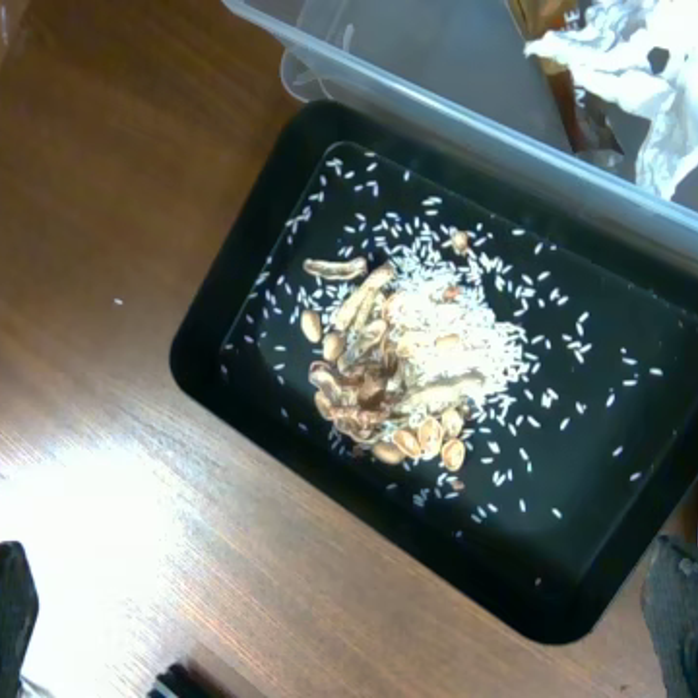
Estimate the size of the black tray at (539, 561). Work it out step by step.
True size ≈ 28.1 cm
Edges: (245, 208), (679, 497)
Size in the image = sqrt((679 - 245)^2 + (497 - 208)^2) = 521 px
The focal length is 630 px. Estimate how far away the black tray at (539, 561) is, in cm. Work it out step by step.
Distance = focal length * true size / size in the image = 630 * 28.1 / 521 = 34.0 cm
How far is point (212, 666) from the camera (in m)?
0.409
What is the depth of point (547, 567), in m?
0.338
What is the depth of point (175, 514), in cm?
42.1
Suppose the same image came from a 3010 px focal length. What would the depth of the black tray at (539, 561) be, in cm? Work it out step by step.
Distance = focal length * true size / size in the image = 3010 * 28.1 / 521 = 162.3 cm
